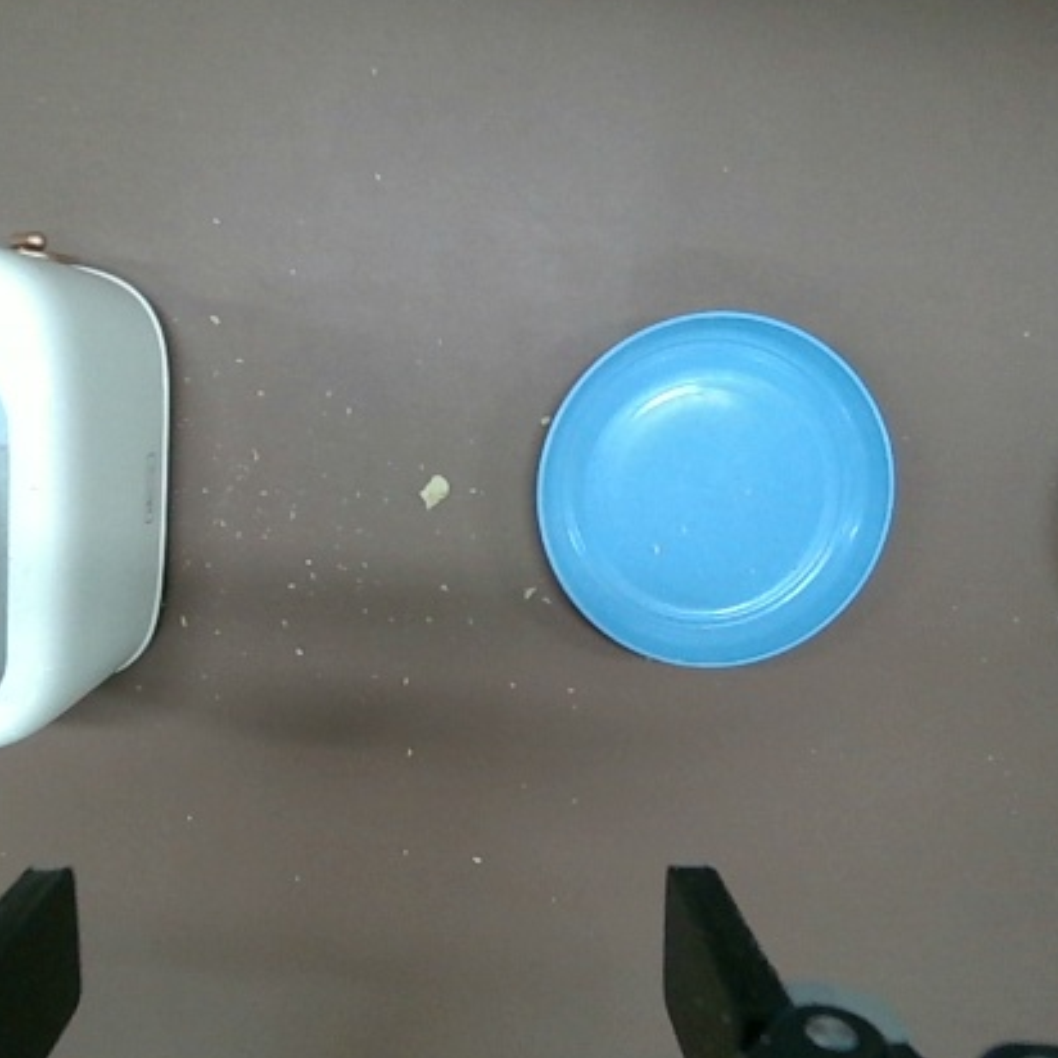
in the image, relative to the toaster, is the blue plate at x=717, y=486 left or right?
right
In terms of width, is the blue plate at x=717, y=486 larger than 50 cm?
no
